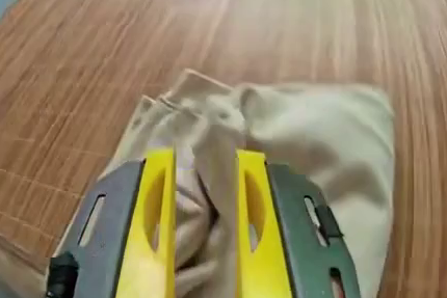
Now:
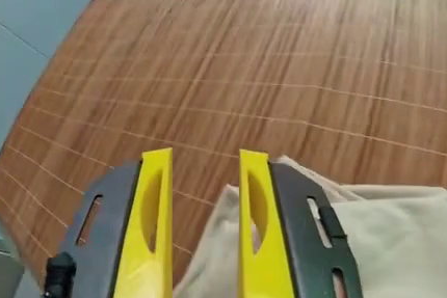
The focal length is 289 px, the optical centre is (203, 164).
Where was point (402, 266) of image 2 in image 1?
[270, 124]
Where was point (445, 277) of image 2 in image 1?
[304, 125]
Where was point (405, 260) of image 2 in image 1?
[272, 120]
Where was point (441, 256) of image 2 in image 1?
[299, 115]
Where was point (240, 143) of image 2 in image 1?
[148, 79]
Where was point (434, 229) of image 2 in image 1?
[292, 103]
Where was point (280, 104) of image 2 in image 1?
[180, 53]
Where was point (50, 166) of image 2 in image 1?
out of view
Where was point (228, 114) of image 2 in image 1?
[139, 62]
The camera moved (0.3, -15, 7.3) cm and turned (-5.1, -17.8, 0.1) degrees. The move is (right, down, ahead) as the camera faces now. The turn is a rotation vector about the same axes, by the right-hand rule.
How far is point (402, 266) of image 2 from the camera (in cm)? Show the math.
In image 1: (270, 124)
Lens distortion: too large to triangulate
Depth by eye ≈ 19.0 cm
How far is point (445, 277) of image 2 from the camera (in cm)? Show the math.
In image 1: (304, 125)
Lens distortion: too large to triangulate
Depth by eye ≈ 16.3 cm
